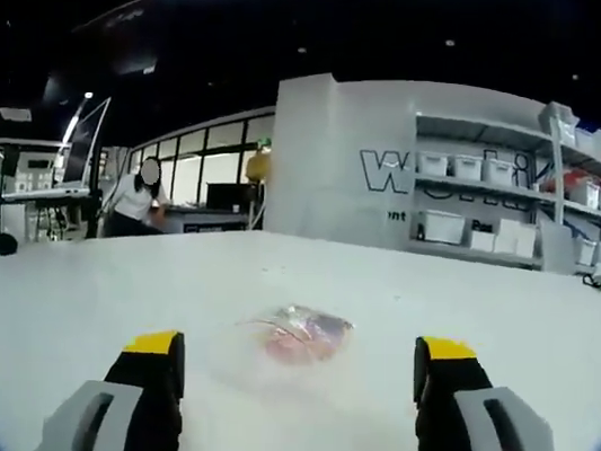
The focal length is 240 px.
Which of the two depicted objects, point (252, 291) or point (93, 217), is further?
point (93, 217)

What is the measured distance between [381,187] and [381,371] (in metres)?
2.651

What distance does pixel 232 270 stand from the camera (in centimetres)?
43.1

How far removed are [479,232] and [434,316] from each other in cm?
209.6

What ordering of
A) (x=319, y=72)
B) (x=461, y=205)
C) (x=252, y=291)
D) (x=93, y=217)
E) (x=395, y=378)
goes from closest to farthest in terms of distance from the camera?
(x=395, y=378), (x=252, y=291), (x=93, y=217), (x=461, y=205), (x=319, y=72)

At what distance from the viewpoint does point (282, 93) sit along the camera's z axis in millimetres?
2895

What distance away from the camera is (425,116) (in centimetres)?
179.8

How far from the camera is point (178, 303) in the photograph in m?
0.251

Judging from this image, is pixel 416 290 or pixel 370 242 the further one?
pixel 370 242

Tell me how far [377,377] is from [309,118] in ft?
9.797

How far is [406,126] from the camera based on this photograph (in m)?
2.449

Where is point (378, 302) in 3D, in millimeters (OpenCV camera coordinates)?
(116, 115, 328)

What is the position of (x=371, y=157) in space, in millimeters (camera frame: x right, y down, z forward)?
(841, -806, 2642)

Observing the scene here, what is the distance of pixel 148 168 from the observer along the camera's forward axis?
1837mm

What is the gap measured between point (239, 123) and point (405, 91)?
2.951 meters

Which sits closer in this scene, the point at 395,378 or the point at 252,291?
the point at 395,378

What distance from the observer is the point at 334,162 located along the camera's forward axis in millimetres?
2781

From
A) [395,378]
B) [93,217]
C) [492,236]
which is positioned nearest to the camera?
[395,378]

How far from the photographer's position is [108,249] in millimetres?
421

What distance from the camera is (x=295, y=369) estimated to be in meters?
0.166

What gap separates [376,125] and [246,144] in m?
2.340

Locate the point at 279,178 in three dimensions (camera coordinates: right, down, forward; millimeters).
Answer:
(-266, -588, 2938)

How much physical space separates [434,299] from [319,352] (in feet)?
0.871
